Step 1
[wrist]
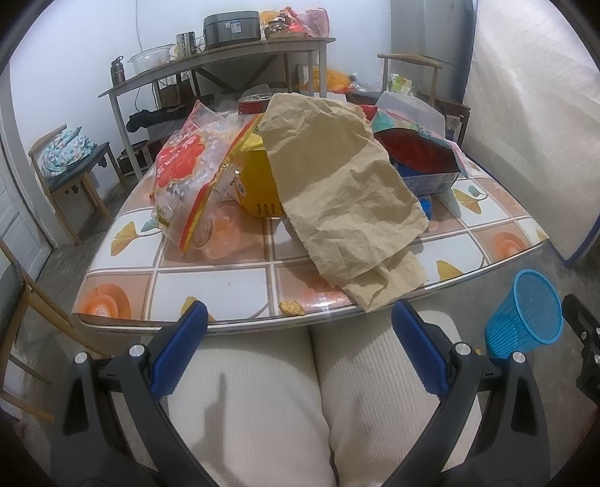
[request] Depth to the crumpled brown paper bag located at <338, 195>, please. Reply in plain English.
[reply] The range from the camera to the crumpled brown paper bag located at <338, 195> is 0.172 m.
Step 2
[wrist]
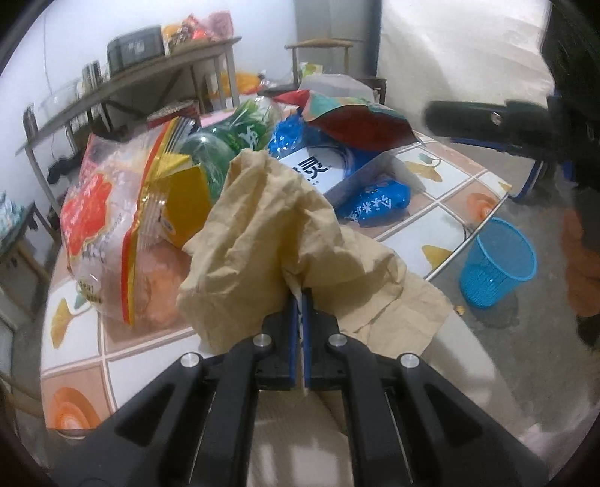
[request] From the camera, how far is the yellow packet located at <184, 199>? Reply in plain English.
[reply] The yellow packet located at <184, 199> sits 0.136 m from the camera.
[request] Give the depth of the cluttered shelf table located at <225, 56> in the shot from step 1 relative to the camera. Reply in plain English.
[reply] Relative to the camera, the cluttered shelf table located at <225, 56> in the shot from step 1 sits at a depth of 0.751 m.
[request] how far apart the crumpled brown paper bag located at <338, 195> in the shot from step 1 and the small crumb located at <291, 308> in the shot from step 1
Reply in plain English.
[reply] distance from the crumpled brown paper bag located at <338, 195> in the shot from step 1 to the small crumb located at <291, 308> in the shot from step 1 is roughly 0.090 m
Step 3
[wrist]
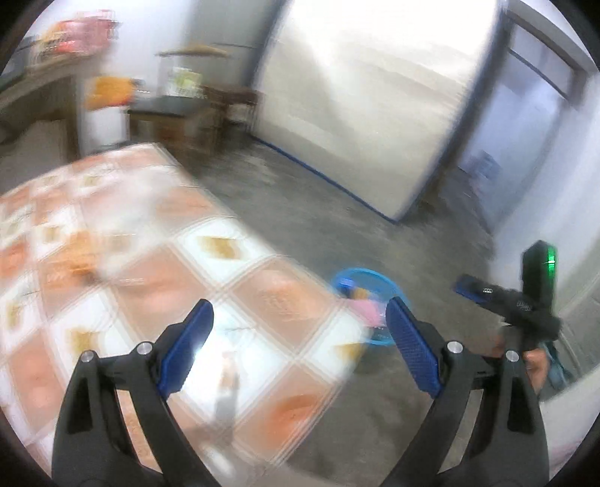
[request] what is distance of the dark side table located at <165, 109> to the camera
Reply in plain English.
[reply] From the lens, the dark side table located at <165, 109> is about 0.804 m away.
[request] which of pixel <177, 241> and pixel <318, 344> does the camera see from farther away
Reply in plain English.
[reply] When pixel <177, 241> and pixel <318, 344> are compared by camera distance, the farther is pixel <177, 241>.
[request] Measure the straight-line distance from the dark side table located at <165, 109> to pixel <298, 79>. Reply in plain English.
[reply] The direct distance between the dark side table located at <165, 109> and pixel <298, 79> works out to 0.959 m.
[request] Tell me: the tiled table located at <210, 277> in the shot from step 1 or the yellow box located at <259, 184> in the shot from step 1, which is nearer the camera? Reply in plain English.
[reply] Of the tiled table located at <210, 277> in the shot from step 1 and the yellow box located at <259, 184> in the shot from step 1, the camera is closer to the tiled table.
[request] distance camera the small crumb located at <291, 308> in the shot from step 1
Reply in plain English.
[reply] The camera is separated from the small crumb located at <291, 308> in the shot from step 1 by 0.157 m.
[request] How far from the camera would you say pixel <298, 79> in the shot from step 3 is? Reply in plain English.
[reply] Seen from the camera, pixel <298, 79> in the shot from step 3 lies at a depth of 1.330 m.
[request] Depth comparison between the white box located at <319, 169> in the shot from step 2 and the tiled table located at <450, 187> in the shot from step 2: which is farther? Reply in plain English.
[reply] Of the pair the white box located at <319, 169> in the shot from step 2 and the tiled table located at <450, 187> in the shot from step 2, the one farther out is the tiled table.
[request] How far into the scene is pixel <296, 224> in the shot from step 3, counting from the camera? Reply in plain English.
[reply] Pixel <296, 224> in the shot from step 3 sits 1.120 m from the camera.
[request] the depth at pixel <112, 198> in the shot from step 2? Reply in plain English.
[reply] Seen from the camera, pixel <112, 198> in the shot from step 2 lies at a depth of 0.102 m.
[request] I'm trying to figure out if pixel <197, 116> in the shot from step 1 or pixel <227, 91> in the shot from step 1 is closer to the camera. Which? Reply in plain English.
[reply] Of pixel <197, 116> in the shot from step 1 and pixel <227, 91> in the shot from step 1, nearest the camera position is pixel <197, 116> in the shot from step 1.
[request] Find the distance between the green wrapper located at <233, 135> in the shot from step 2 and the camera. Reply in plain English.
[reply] The green wrapper located at <233, 135> in the shot from step 2 appears at a camera distance of 0.187 m.
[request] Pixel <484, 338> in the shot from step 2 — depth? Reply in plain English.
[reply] The camera is separated from pixel <484, 338> in the shot from step 2 by 0.500 m.
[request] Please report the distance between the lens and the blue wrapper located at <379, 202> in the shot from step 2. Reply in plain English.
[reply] The blue wrapper located at <379, 202> in the shot from step 2 has a depth from the camera of 0.188 m.
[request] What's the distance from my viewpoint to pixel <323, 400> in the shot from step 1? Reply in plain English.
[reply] Seen from the camera, pixel <323, 400> in the shot from step 1 lies at a depth of 0.188 m.
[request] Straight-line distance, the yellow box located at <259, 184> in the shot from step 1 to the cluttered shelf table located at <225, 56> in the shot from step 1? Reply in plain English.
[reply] The actual distance between the yellow box located at <259, 184> in the shot from step 1 and the cluttered shelf table located at <225, 56> in the shot from step 1 is close to 0.997 m.
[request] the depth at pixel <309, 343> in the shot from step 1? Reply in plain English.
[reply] From the lens, pixel <309, 343> in the shot from step 1 is about 0.223 m away.
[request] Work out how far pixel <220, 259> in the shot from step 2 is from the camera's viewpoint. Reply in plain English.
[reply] In camera coordinates, pixel <220, 259> in the shot from step 2 has a depth of 0.097 m.
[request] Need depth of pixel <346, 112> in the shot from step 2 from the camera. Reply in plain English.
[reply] Pixel <346, 112> in the shot from step 2 has a depth from the camera of 0.165 m.
